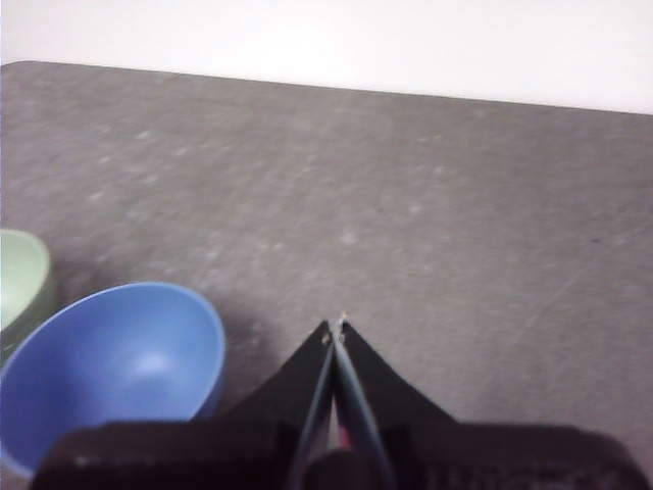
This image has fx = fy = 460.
- depth at the point at (13, 283): 416 millimeters
- distance camera to the point at (348, 93): 752 millimeters
- the point at (350, 339) z-depth: 116 millimeters
- depth at the point at (140, 356): 378 millimeters
- 3D dist the point at (557, 391) to the point at (158, 152): 560 millimeters
- the point at (158, 152) vs the point at (210, 203) nearer: the point at (210, 203)
- camera depth of the point at (557, 391): 363 millimeters
- the point at (210, 203)–the point at (348, 93) distance: 328 millimeters
